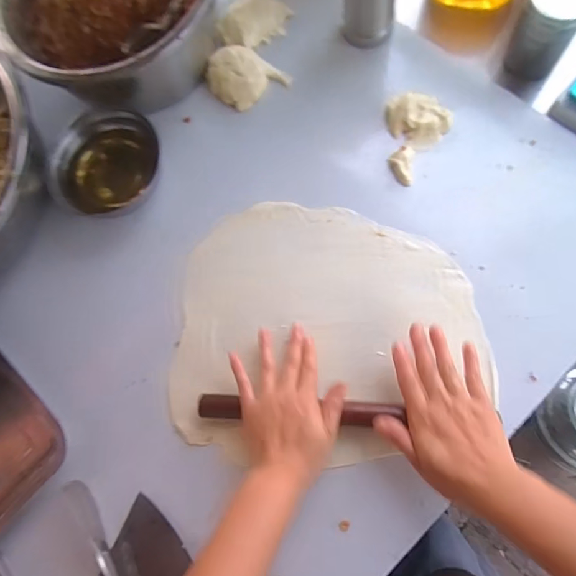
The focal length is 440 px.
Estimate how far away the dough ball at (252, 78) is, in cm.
55.1
